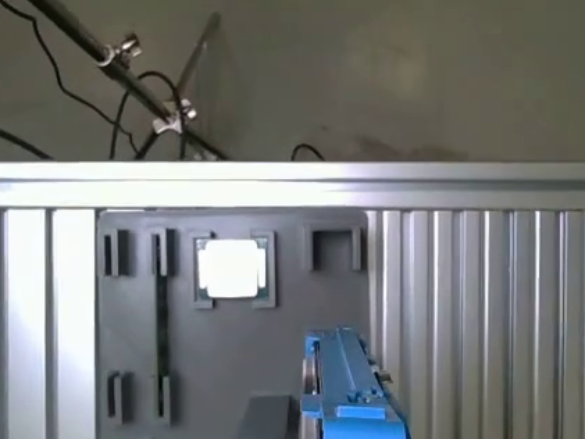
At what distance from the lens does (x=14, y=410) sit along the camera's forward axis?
0.42 metres

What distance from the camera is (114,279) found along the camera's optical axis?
1.385ft

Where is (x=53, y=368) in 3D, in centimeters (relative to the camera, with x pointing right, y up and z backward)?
(-19.1, -12.0, -43.0)

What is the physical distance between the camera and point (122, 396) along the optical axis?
0.40 metres

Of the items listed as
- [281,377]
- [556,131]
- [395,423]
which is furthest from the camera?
[556,131]

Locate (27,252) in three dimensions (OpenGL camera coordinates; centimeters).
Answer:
(-20.9, -2.6, -43.1)

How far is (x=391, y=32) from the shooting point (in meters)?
1.28

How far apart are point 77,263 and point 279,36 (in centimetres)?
97.8

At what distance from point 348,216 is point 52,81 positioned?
1.10 metres

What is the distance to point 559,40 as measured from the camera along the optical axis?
4.184 ft

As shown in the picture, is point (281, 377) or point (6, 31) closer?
point (281, 377)

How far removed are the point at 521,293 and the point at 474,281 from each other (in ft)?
0.13

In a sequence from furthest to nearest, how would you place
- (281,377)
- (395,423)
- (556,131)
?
(556,131) > (281,377) > (395,423)

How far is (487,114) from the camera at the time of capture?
1268mm

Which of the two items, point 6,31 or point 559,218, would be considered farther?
point 6,31

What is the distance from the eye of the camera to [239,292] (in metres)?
0.41

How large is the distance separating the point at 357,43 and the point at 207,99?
1.203 ft

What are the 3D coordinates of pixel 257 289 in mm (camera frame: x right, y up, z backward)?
(-26, -53, -408)

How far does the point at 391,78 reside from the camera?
4.189 ft

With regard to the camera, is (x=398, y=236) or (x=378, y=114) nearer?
(x=398, y=236)

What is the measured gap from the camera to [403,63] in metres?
1.28

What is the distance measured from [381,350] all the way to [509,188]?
0.16 meters

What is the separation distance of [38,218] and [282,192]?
0.19 m
